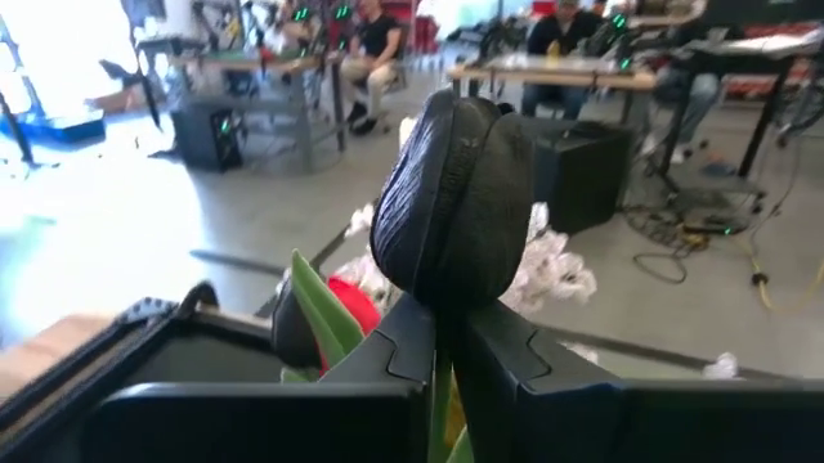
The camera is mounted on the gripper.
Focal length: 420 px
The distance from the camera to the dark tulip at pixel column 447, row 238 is 8.6 cm.
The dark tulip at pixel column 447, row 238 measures 3.4 cm across.
